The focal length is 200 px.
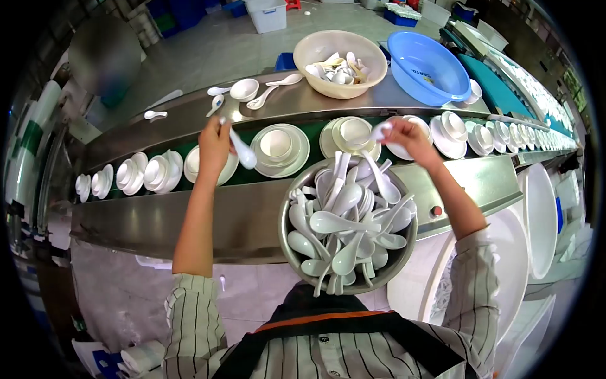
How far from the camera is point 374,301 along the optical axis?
3.710ft

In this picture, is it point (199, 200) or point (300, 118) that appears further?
point (300, 118)

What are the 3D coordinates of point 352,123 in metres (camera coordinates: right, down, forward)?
(0.132, -0.173, 0.483)

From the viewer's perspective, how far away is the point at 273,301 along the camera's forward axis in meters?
1.122

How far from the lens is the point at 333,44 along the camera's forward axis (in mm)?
515

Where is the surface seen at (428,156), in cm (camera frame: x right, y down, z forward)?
(22.7, -5.6, 29.6)

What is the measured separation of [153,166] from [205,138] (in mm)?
318

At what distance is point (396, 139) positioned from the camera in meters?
0.322

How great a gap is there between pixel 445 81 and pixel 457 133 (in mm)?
254

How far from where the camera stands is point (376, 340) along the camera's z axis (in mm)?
195

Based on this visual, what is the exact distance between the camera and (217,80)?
1672 mm

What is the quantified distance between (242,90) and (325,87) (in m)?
0.253

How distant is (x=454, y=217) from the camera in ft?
0.939

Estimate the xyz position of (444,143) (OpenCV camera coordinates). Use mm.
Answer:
(452, -139, 488)

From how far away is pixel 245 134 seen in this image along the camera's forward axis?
55.3cm

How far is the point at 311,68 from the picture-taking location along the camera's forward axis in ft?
1.733

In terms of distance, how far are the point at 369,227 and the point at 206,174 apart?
0.928ft

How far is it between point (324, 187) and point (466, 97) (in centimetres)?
60.0

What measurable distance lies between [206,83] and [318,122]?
1.791 metres
